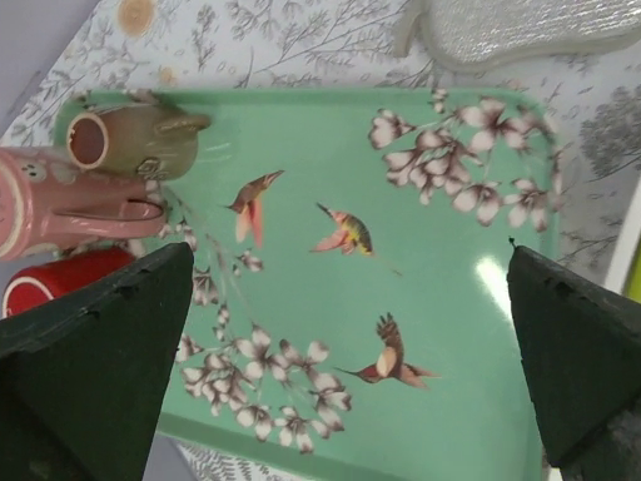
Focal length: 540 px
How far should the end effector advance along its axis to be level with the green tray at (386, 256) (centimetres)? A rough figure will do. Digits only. 14
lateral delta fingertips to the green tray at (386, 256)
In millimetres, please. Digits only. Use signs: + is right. 26
